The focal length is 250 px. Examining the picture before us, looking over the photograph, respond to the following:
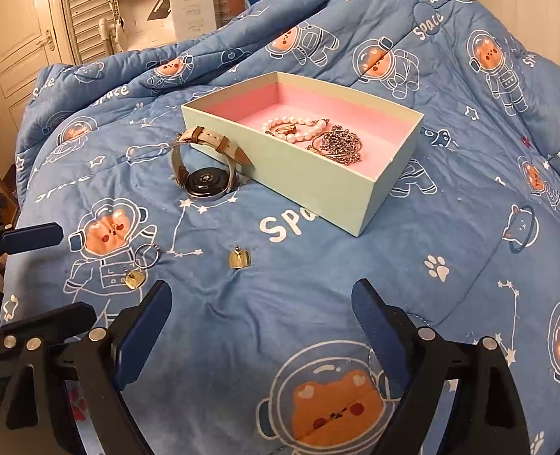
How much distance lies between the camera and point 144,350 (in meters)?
0.076

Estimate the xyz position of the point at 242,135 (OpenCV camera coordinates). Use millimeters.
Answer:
(-29, -71, 183)

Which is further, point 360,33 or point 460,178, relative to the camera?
point 360,33

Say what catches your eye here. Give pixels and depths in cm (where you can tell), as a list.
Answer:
- beige leather strap [212,139]: 17.6 cm
- silver ring [140,267]
- white pearl bracelet [298,129]
- small gold stud earring [239,261]: 15.7 cm
- tangled silver chain [339,146]

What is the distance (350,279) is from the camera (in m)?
0.150

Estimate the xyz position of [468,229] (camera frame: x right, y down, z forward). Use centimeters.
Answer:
(16.0, 0.5, 17.0)

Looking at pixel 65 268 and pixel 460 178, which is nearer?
pixel 65 268

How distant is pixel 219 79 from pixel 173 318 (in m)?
0.392

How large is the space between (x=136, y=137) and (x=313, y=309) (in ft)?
0.919

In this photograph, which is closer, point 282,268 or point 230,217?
point 282,268

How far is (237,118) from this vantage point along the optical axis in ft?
0.933

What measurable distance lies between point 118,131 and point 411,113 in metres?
0.359

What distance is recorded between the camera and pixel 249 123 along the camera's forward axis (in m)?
0.284

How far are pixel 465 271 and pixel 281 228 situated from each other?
14.3cm

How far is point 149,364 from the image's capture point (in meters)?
0.108

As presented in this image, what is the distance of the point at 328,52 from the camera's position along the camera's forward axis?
0.999ft

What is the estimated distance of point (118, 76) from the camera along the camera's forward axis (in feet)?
1.015

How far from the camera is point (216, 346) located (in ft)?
0.397
